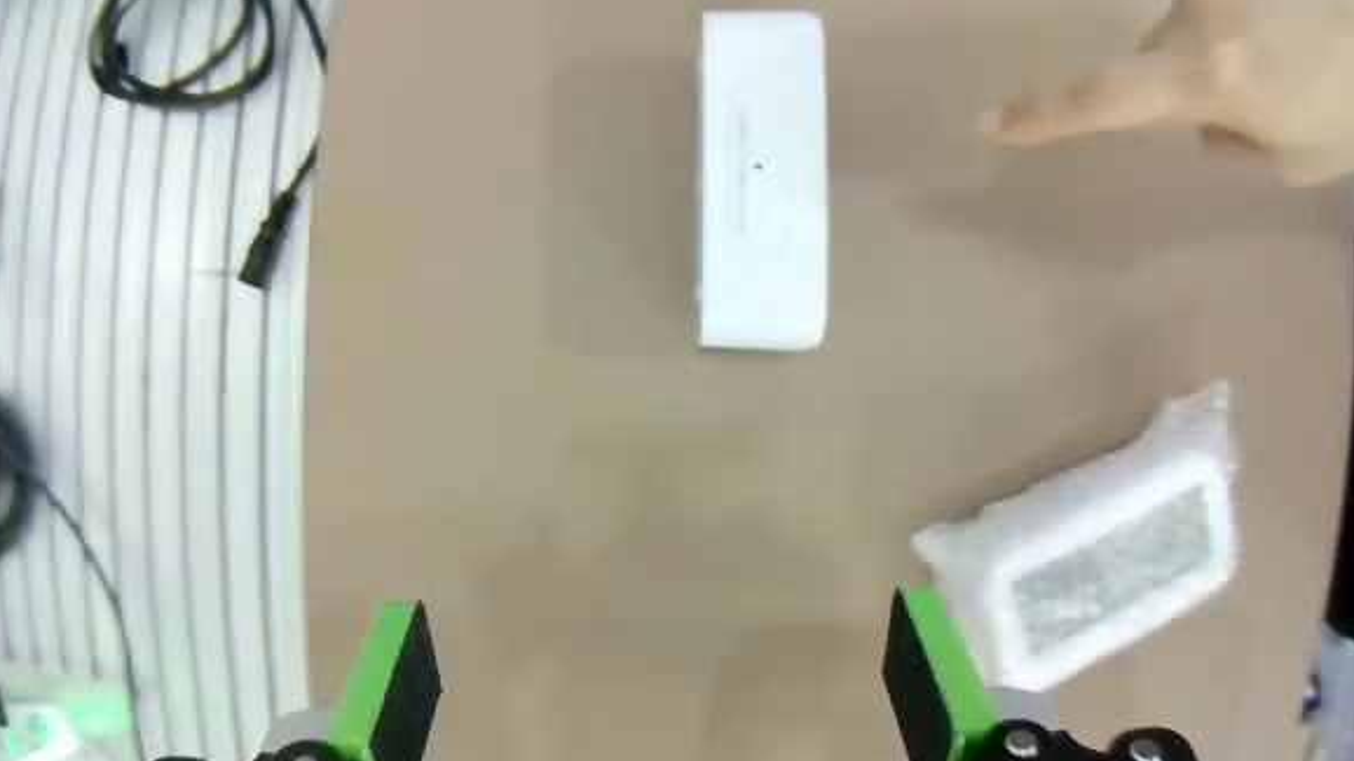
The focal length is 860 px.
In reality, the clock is 0.049 m wide.
